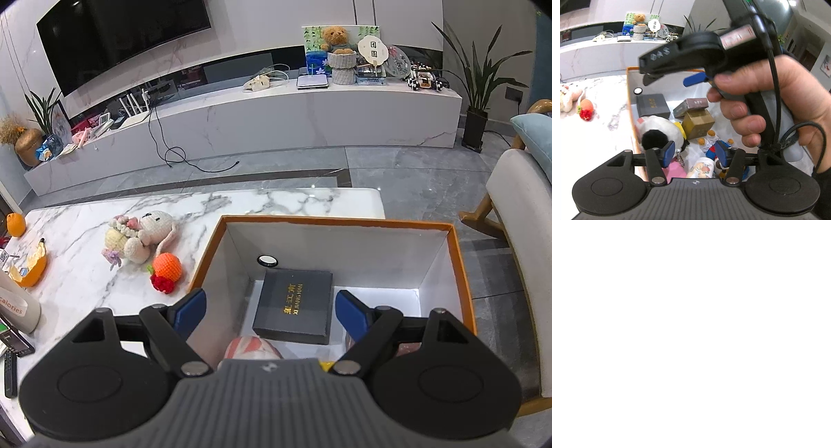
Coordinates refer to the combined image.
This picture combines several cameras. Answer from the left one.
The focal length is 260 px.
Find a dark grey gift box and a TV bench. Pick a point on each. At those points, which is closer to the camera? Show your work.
Dark grey gift box: pixel (295, 303), depth ~ 25.5 cm
TV bench: pixel (242, 113), depth ~ 114.4 cm
Comparison: 25.5 < 114.4
Answer: dark grey gift box
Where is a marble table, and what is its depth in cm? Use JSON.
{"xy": [79, 235], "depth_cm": 47.5}
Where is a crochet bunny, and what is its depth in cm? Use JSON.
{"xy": [144, 235], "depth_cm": 34.8}
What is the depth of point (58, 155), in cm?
145.4
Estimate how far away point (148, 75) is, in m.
1.223
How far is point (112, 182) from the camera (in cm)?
147.0
